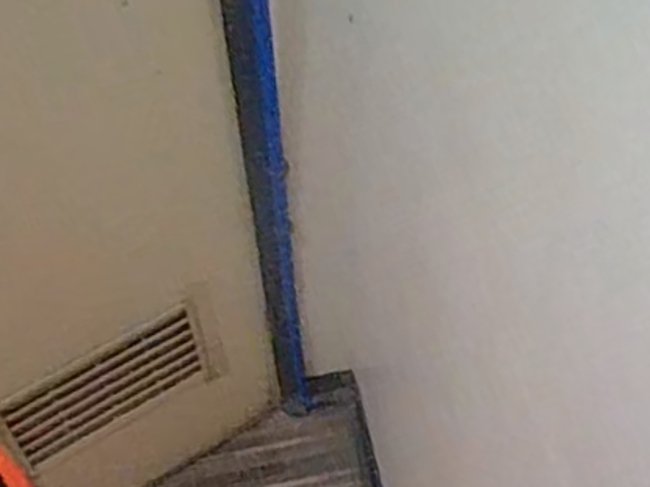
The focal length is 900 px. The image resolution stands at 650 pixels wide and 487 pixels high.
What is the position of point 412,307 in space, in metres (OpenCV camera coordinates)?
(0.168, 0.123, 1.734)

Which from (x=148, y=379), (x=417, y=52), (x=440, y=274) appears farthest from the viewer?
(x=440, y=274)

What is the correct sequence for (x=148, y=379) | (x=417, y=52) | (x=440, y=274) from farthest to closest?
(x=440, y=274)
(x=148, y=379)
(x=417, y=52)

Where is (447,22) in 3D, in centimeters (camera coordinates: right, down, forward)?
(18.3, -33.0, 134.8)

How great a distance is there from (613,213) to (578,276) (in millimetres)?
136

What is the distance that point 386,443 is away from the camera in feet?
5.918

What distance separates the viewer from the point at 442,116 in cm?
148.3

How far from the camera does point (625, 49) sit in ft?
4.549

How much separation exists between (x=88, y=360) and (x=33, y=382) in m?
0.088

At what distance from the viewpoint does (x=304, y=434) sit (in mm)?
1817

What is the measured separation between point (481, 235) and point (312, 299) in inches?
13.58

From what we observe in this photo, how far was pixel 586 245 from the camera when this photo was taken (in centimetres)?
160.1

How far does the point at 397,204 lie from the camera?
161.4cm

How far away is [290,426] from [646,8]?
102.3 centimetres

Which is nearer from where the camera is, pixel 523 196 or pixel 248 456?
pixel 523 196

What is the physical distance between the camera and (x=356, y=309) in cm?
173.8

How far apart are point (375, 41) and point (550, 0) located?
0.867 feet

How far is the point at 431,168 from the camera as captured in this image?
1553 millimetres

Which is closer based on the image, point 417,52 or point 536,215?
point 417,52

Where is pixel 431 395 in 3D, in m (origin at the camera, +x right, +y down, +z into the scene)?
(0.211, 0.301, 1.788)

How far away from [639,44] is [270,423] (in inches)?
39.13

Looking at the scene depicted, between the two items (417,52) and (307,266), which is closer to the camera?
(417,52)

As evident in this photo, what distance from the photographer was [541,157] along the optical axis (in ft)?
5.042
